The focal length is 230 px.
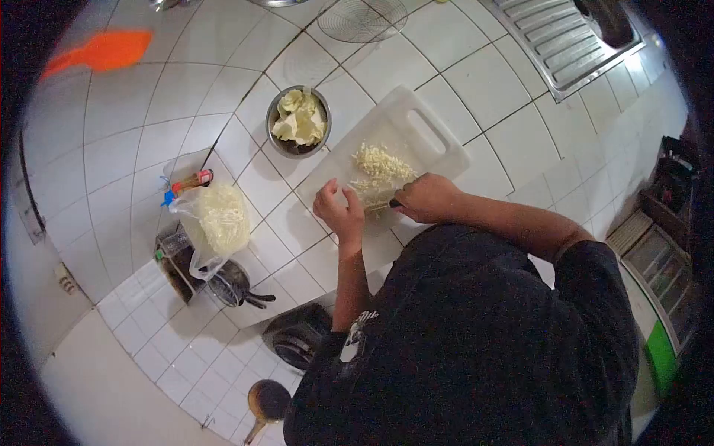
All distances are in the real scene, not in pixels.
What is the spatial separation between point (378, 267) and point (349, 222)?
0.563 feet

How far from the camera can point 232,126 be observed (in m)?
0.56

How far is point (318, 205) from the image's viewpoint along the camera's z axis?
51.4 cm

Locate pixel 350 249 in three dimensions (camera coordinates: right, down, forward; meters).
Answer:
(-0.014, 0.047, 0.504)

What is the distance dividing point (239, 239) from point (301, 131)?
1.311ft

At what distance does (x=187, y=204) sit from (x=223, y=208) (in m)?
0.12

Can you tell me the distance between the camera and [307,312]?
87.4cm

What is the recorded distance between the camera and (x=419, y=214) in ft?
1.32

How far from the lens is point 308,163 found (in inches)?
21.70

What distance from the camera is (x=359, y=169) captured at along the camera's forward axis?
0.51 metres

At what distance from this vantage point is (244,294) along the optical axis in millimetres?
775

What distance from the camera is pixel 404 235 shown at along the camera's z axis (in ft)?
1.85

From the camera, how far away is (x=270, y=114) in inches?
17.93

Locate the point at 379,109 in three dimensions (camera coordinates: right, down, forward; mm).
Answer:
(49, -259, 447)

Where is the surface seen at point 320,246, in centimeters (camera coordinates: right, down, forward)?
(-10.4, 5.2, 64.9)

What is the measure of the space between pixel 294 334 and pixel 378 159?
79.2cm
